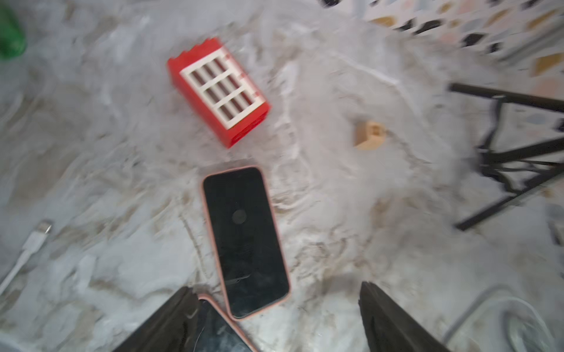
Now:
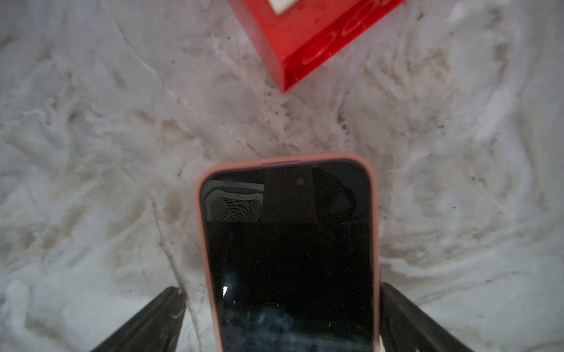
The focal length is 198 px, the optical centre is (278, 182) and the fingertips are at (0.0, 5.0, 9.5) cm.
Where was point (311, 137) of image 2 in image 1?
[240, 162]
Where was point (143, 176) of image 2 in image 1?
[171, 186]
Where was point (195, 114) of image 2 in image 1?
[194, 158]
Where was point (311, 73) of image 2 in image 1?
[237, 142]
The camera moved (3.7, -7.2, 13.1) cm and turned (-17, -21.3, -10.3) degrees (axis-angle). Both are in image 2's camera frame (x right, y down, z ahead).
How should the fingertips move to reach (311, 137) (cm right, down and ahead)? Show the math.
Same point in image 1: (240, 162)
Lens distortion: small
With the camera's turn undone = (240, 162) rotated by (17, 21.3, 10.3) degrees = (325, 98)
Parallax in y = 98 - 137 = -39 px
Pixels from centre = 98 - 182 = -84 px
Depth = (focal length × move down - pixels from centre × move ahead) / parallax = (198 × (-7.2) - (-84) × 13.1) / (-39) = (-1425.6 - (-1100.4)) / (-39) = -325.2 / (-39) = 8.3 cm
Right of the camera = (x - centre x) × depth / focal length = (311 - 278) × 8.3 / 198 = 1.4 cm
Down from the camera = (y - centre y) × depth / focal length = (137 - 182) × 8.3 / 198 = -1.9 cm
Offset = (right, down, depth) - fingertips = (1.4, -1.9, 8.3) - (0.0, 5.0, 9.5) = (1.4, -6.9, -1.2) cm
Would the fingertips close on that exact spot? no
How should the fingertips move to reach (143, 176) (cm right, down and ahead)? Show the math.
Same point in image 1: (171, 186)
Lens distortion: small
With the camera's turn undone = (171, 186) rotated by (17, 21.3, 10.3) degrees = (257, 117)
Parallax in x = 257 - 143 = 114 px
Pixels from centre = 257 - 278 = -21 px
Depth = (focal length × move right - pixels from centre × move ahead) / parallax = (198 × 3.7 - (-21) × 13.1) / 114 = (732.6 - (-275.1)) / 114 = 1007.7 / 114 = 8.8 cm
Right of the camera = (x - centre x) × depth / focal length = (143 - 278) × 8.8 / 198 = -6.0 cm
Down from the camera = (y - centre y) × depth / focal length = (176 - 182) × 8.8 / 198 = -0.3 cm
Offset = (right, down, depth) - fingertips = (-6.0, -0.3, 8.8) - (0.0, 5.0, 9.5) = (-6.0, -5.3, -0.7) cm
Would the fingertips close on that exact spot? no
